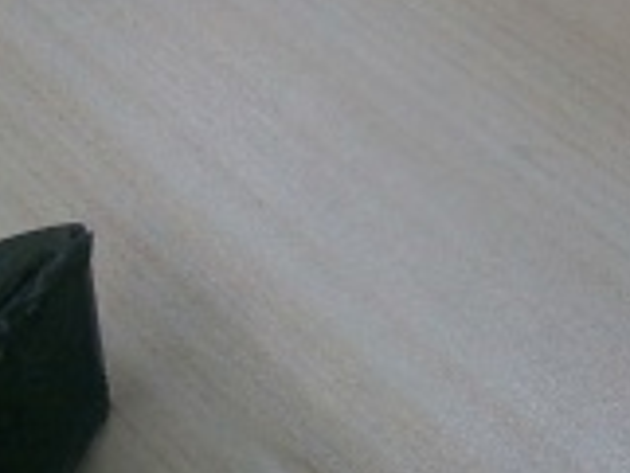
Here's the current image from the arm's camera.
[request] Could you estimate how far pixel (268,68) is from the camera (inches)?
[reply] 4.8
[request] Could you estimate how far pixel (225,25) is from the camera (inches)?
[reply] 5.0
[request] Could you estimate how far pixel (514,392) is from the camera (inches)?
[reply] 3.9
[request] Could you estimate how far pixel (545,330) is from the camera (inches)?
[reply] 4.0
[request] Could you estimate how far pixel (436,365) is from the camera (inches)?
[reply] 4.0
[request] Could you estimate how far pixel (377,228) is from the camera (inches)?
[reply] 4.4
